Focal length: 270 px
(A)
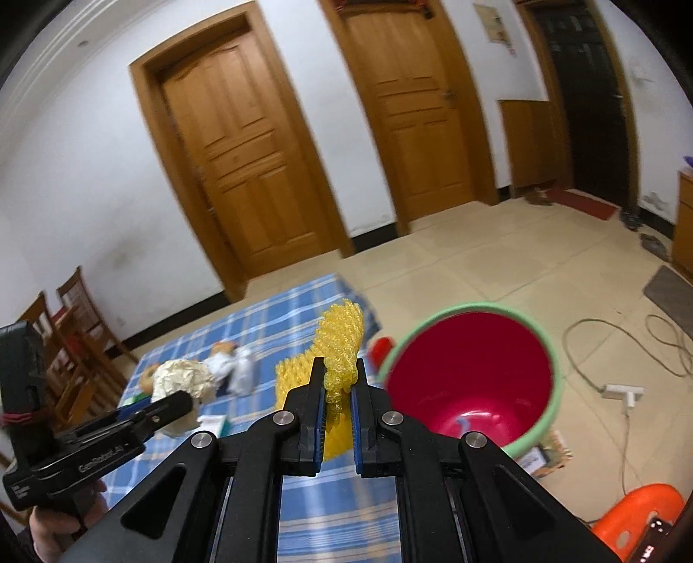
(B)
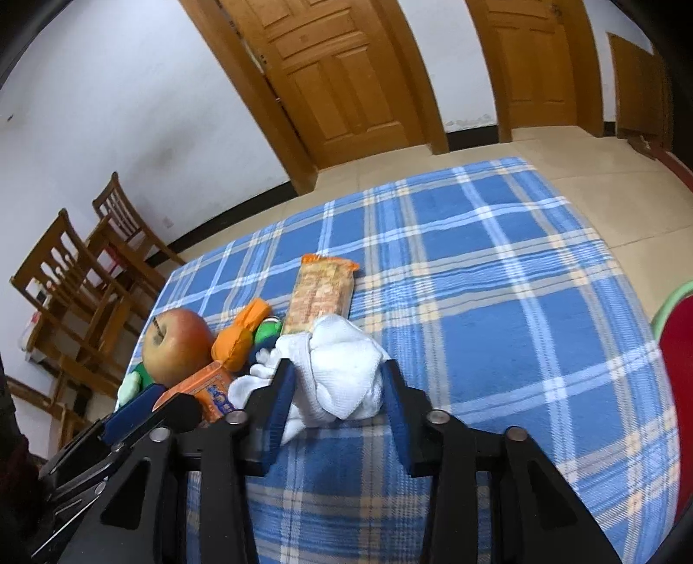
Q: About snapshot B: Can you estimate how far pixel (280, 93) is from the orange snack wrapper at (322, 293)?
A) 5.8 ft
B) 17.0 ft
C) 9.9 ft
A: A) 5.8 ft
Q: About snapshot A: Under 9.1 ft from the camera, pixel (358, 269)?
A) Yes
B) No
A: A) Yes
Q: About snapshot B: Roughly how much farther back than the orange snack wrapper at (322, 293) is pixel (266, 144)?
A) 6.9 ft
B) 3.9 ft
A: B) 3.9 ft
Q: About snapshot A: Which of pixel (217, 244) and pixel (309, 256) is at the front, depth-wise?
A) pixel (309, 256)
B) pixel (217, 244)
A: B) pixel (217, 244)
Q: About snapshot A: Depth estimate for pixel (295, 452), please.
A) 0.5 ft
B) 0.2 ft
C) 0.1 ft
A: B) 0.2 ft
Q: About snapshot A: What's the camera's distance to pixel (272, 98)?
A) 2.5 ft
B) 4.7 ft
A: B) 4.7 ft
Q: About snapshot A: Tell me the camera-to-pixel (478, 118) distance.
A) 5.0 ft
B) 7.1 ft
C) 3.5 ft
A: A) 5.0 ft
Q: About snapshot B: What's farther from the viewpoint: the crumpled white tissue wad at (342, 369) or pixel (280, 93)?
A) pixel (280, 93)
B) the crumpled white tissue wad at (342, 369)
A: A) pixel (280, 93)
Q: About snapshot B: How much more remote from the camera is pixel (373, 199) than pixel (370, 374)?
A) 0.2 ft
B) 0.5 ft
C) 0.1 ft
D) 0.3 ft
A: B) 0.5 ft
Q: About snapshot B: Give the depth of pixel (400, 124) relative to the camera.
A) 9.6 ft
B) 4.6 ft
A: B) 4.6 ft
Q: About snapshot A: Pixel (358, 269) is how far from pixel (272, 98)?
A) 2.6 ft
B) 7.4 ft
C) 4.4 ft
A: C) 4.4 ft
